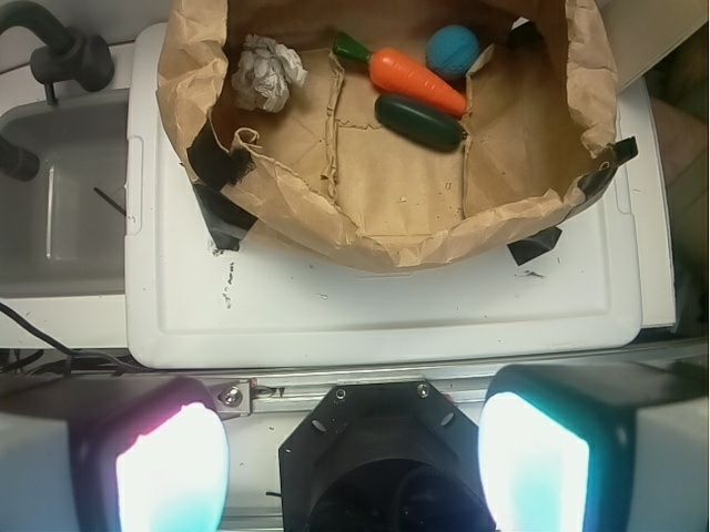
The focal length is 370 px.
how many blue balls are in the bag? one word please one
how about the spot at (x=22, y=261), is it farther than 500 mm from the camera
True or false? false
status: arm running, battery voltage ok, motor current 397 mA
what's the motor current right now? 397 mA
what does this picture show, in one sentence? it's a view from above of a brown paper bag holding a few toy-like items on a white surface next to a sink, with a gripper in the foreground.
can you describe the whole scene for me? an open brown paper bag is held with black tape on a white plastic surface, with a toy carrot, a dark green vegetable-shaped item, a blue ball and some crumpled paper inside. a grey sink with a dark faucet is off to the left. at the bottom you can see the gripper, with two brightly glowing parts and a black mount between them.
